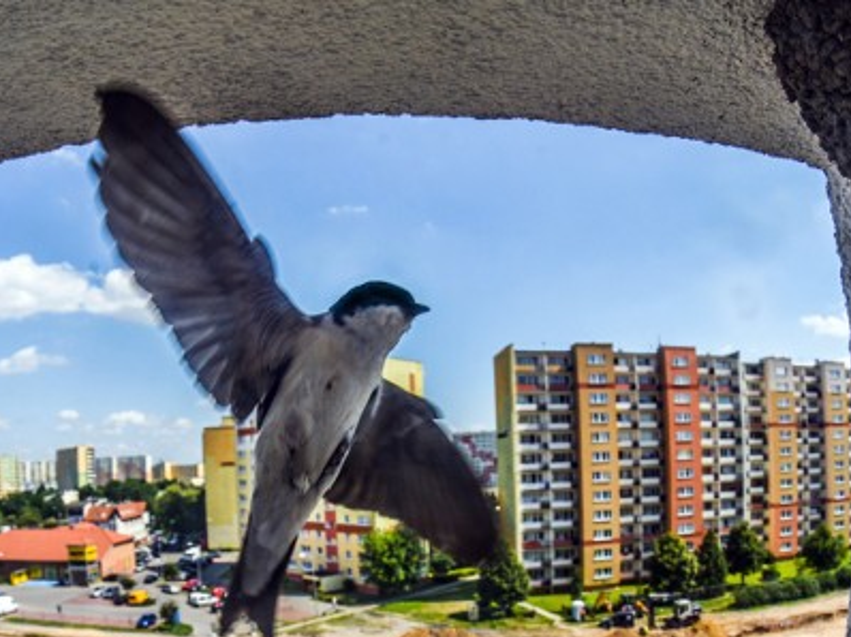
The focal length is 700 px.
> The flying bird is how far from the camera?
I'd estimate 29.1 cm.
